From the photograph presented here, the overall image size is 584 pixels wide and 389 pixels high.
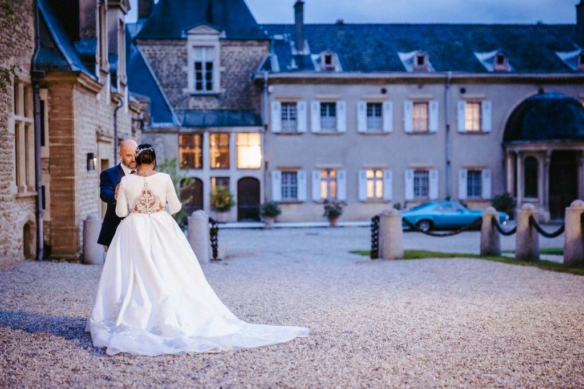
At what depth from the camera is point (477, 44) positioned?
108 ft

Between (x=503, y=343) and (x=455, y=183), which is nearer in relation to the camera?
(x=503, y=343)

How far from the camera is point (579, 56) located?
31562 mm

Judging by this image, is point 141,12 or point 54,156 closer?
point 54,156

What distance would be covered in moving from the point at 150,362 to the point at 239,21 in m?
28.0

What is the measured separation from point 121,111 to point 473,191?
61.1ft

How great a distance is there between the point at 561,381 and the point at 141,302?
3.66 m

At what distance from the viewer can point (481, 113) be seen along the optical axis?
102 feet

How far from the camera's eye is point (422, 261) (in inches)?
551

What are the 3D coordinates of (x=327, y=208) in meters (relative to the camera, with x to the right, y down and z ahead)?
(1.52, 0.58, 29.08)

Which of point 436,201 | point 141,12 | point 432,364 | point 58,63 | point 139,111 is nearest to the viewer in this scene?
point 432,364

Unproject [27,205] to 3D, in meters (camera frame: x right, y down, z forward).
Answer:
(-4.97, 0.20, 12.82)

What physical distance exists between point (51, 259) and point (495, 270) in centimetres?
850

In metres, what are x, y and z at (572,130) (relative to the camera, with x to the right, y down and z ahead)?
(12.10, -2.78, 29.45)

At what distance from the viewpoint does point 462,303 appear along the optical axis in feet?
28.9

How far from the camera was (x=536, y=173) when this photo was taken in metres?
30.9

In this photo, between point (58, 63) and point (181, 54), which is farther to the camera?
point (181, 54)

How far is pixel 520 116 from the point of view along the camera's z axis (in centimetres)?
3072

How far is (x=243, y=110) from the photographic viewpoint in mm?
31672

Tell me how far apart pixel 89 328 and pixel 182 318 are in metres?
0.99

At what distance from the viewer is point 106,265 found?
6551 mm

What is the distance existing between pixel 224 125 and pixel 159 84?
12.7 feet

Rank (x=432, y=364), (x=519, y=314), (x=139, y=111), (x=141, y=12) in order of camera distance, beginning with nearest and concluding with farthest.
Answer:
(x=432, y=364) → (x=519, y=314) → (x=139, y=111) → (x=141, y=12)
